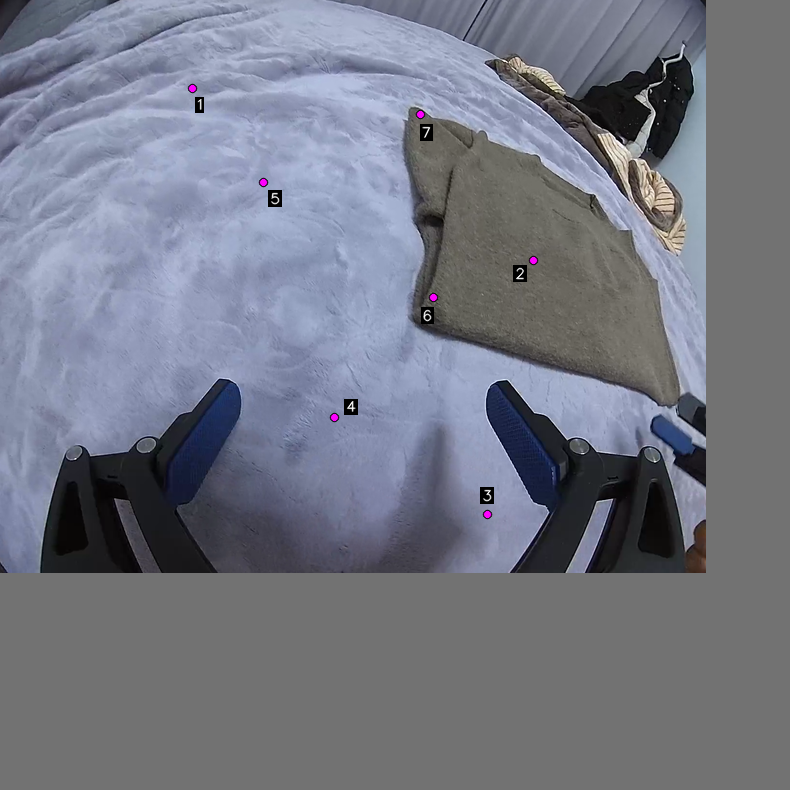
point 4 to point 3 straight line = 10cm
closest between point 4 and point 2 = point 4
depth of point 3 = 11cm
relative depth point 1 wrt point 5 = 4cm
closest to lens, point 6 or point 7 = point 6
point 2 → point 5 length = 23cm
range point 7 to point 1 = 25cm
